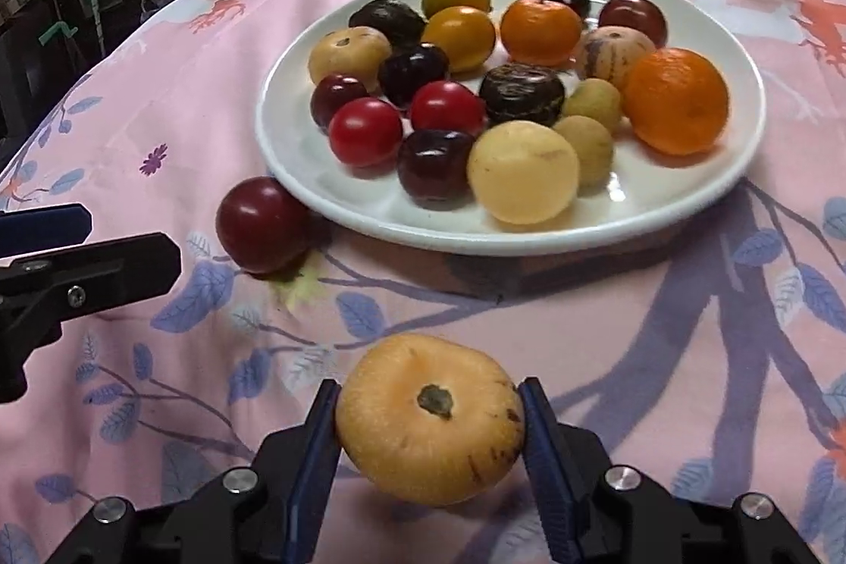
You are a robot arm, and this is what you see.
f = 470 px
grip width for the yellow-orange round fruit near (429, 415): 4.4 centimetres
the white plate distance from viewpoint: 17.3 centimetres
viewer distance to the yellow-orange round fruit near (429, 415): 10.1 centimetres
